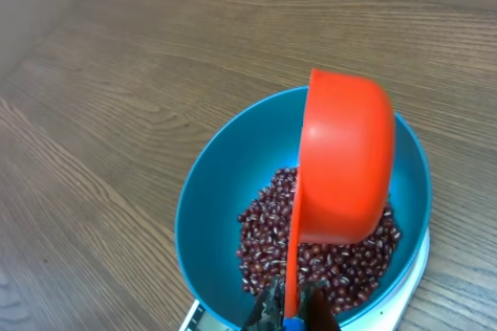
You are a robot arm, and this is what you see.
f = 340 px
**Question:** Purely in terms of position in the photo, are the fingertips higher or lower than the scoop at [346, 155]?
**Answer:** Lower.

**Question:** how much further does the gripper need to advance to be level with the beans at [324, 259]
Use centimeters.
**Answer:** Around 11.3 cm.

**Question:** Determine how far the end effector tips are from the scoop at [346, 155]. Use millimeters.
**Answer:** Around 43 mm.

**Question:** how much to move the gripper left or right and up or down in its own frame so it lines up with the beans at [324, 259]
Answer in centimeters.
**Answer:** 1.6 cm right, then 7.2 cm down.

